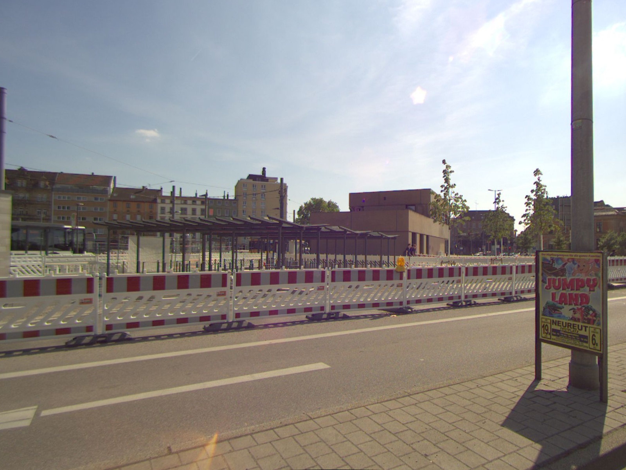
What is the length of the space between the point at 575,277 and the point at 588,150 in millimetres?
1168

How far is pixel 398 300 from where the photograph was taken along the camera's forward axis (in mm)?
9454

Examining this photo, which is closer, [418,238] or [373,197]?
[418,238]

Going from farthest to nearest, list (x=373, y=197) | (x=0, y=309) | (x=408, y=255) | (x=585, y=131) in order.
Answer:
(x=373, y=197), (x=408, y=255), (x=0, y=309), (x=585, y=131)

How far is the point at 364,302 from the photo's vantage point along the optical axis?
9079 mm

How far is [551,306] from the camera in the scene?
139 inches

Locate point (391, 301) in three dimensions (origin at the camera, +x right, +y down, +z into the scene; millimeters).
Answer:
(1952, 1575, 9383)

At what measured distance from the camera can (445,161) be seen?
1910 cm

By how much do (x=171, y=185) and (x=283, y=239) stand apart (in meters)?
13.1

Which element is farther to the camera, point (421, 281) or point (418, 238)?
point (418, 238)

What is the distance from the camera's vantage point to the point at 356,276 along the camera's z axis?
29.5ft

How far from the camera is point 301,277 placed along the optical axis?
328 inches

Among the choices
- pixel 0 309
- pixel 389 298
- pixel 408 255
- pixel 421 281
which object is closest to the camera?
pixel 389 298

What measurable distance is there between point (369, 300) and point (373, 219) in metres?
23.5

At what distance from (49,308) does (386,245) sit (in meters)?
24.9

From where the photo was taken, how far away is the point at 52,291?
249 inches

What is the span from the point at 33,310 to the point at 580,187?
1163 cm

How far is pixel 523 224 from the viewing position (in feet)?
71.7

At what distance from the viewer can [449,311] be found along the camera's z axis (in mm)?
8661

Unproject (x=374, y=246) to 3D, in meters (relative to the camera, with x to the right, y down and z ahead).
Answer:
(5.18, 0.90, 32.09)

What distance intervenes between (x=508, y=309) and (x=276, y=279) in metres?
5.45

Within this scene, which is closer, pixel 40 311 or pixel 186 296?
pixel 40 311

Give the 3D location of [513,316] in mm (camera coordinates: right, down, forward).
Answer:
(4175, 1635, 7770)
